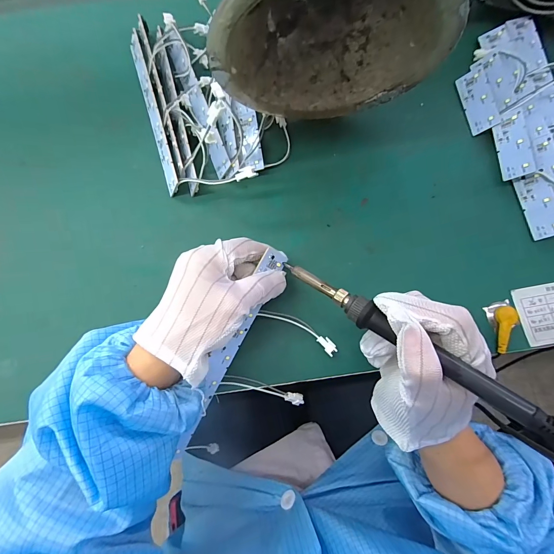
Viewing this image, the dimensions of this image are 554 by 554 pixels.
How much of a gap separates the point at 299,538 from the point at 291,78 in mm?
428

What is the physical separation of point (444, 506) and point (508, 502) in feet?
0.148

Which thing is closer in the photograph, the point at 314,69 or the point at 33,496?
the point at 33,496

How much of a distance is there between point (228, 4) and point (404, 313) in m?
0.213

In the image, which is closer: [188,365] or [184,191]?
[188,365]

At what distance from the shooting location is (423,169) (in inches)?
12.14

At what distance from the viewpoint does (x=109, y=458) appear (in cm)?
19.0

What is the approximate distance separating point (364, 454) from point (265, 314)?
0.259 meters

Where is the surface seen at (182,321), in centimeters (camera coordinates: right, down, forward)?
(-6.5, 3.0, 21.2)

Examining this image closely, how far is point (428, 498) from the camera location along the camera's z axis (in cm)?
25.7

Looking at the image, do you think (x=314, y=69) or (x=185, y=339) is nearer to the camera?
(x=185, y=339)

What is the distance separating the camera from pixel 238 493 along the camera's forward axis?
1.277 feet

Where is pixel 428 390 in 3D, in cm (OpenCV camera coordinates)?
(9.0, 6.8, 18.4)

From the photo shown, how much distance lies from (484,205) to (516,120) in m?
0.083

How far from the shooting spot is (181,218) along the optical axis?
0.310 meters

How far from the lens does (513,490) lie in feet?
0.793

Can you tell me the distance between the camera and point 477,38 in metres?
0.329

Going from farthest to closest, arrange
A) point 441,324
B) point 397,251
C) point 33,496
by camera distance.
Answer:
1. point 397,251
2. point 33,496
3. point 441,324

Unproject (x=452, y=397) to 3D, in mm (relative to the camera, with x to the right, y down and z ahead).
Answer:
(109, 75, 191)

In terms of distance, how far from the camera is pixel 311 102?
310 mm

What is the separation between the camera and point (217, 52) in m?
0.221

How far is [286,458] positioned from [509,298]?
0.331 meters

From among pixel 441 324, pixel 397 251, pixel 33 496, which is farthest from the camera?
pixel 397 251
